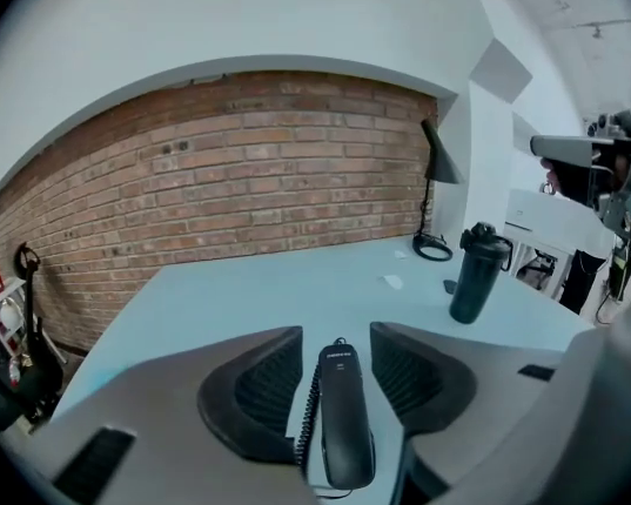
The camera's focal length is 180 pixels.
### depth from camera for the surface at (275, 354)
7.3 centimeters

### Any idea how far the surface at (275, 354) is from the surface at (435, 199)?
96.1 centimeters

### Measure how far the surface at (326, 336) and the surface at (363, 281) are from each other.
21.3 centimeters

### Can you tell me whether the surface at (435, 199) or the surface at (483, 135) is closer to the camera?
The surface at (483, 135)

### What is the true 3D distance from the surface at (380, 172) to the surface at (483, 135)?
50.1 centimeters

